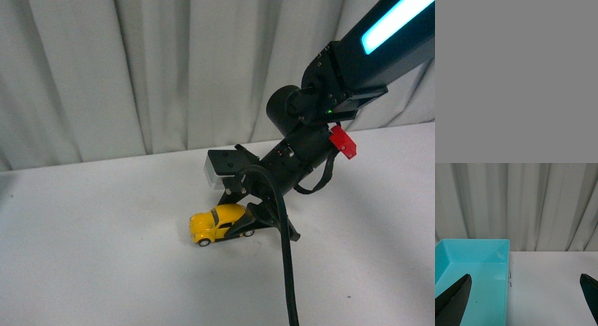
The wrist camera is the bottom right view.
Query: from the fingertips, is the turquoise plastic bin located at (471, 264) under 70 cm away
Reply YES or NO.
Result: YES
